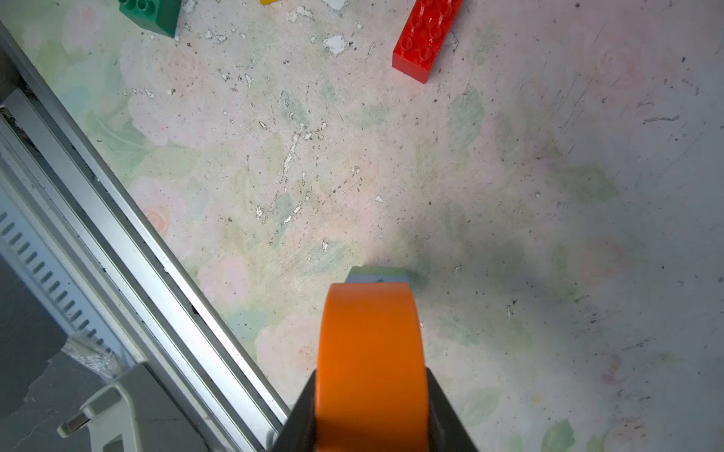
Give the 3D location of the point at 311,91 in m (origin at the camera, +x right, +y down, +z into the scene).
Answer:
(-0.047, -0.117, 0.225)

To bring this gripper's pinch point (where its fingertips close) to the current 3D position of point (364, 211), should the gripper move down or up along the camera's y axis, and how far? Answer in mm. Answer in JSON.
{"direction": "up", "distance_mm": 69}

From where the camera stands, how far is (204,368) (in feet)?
0.824

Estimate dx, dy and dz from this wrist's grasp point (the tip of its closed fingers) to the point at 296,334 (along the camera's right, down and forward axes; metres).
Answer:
(-0.065, 0.038, 0.145)

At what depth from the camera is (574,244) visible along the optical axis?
8.88 inches

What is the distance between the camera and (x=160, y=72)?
22.9cm

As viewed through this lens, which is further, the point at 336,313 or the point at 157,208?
the point at 157,208

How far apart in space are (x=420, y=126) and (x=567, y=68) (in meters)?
0.130

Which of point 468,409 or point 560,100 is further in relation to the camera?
point 468,409

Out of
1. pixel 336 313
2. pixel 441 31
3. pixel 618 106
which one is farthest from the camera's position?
pixel 618 106

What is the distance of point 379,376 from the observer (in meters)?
0.073

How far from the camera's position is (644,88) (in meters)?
0.215

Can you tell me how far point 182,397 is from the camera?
252mm

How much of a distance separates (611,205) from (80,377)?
0.523 metres

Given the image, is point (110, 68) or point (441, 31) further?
point (110, 68)

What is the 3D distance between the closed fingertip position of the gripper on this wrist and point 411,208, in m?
0.157

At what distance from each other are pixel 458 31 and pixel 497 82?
52 millimetres

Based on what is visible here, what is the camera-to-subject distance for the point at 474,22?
8.48 inches

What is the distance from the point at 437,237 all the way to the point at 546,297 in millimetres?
110

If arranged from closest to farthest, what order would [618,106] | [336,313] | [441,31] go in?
[336,313], [441,31], [618,106]

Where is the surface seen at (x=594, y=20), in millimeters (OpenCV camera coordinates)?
(192, -167, 213)

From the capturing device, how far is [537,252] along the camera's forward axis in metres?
0.227

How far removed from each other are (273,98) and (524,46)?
0.219 m

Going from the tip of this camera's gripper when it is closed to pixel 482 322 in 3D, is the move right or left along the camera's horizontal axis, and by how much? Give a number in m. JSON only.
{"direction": "right", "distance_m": 0.106}

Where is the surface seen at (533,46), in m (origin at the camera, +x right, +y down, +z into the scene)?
(0.142, -0.148, 0.216)

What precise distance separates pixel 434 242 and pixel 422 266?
0.076 feet

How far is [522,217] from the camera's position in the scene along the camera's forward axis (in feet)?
0.740
